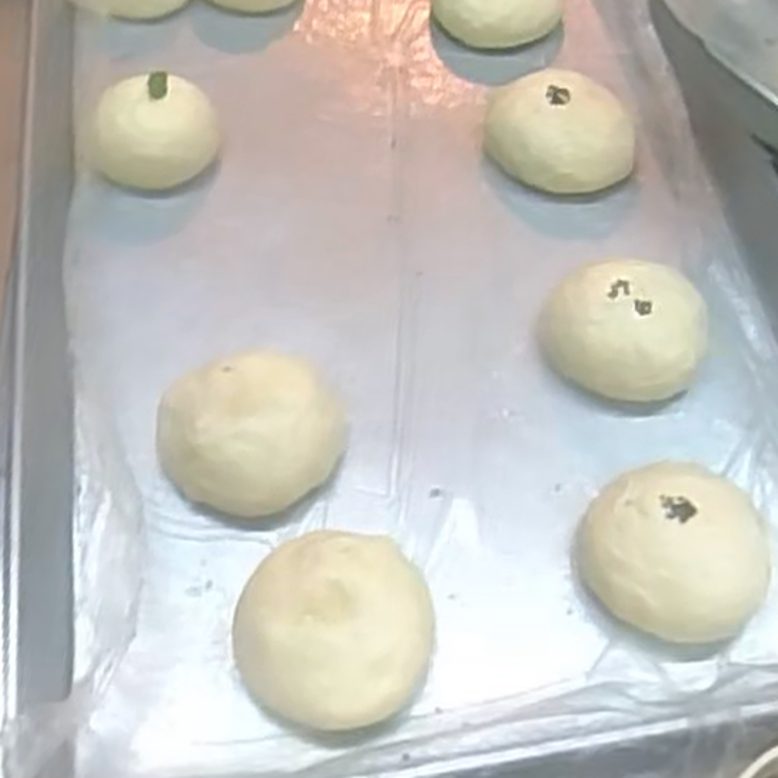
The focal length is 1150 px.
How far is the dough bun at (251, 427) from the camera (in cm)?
53.9
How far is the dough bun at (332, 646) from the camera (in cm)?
49.4
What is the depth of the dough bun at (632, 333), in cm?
59.8
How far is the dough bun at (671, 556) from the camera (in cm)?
52.3
